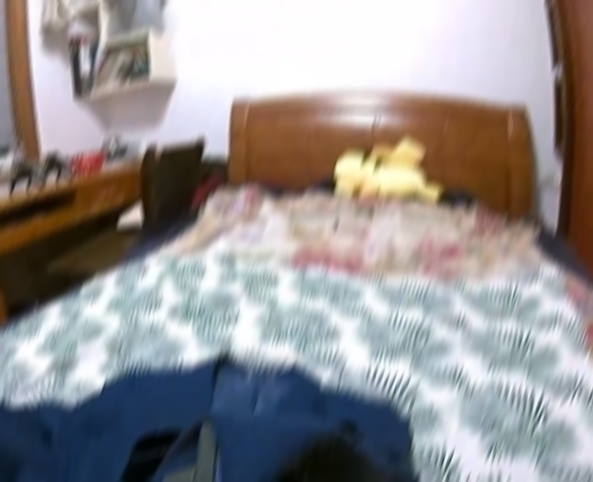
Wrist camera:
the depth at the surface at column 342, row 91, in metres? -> about 1.80 m
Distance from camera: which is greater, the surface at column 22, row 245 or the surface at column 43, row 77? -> the surface at column 43, row 77
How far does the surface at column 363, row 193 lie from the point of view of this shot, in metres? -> about 1.68 m
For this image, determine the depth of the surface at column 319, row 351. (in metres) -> about 0.66 m
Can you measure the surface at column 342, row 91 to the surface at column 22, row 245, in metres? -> about 1.43 m
